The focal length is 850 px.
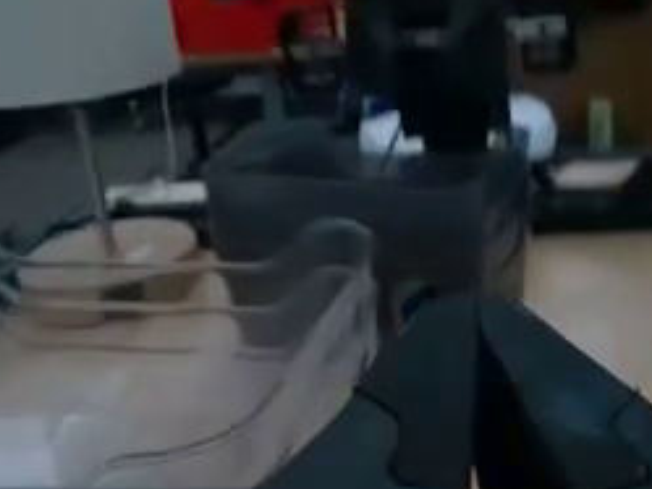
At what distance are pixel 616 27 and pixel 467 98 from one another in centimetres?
194.9

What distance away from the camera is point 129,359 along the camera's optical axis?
60.0 centimetres

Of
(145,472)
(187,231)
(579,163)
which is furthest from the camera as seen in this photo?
(579,163)

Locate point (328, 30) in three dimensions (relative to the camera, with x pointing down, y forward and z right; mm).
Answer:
(-138, 539, 2)

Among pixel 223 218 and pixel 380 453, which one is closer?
pixel 380 453

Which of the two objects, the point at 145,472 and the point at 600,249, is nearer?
the point at 145,472

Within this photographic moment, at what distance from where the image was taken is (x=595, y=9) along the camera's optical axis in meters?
2.334

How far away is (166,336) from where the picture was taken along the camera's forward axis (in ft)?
2.054

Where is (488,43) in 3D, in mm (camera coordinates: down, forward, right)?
(-118, 484, 95)

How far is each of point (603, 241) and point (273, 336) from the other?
293 mm

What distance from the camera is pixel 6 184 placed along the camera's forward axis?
3.545 metres

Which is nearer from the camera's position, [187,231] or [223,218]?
[223,218]

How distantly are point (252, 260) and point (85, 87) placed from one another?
0.173 meters

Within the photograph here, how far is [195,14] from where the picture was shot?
244.7cm

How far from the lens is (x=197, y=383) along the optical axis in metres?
0.563

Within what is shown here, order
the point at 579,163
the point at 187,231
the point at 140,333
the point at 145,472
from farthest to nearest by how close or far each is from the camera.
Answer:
the point at 579,163 > the point at 187,231 > the point at 140,333 > the point at 145,472

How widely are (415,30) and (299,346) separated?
224mm

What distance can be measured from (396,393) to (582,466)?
1.8 centimetres

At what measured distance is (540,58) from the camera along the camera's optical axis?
0.520 metres

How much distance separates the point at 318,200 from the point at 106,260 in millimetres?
259

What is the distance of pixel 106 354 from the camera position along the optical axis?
61.2 cm

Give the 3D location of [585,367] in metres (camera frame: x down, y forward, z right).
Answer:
(0.012, 0.081, 0.025)

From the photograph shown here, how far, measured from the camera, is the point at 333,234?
52.3 cm
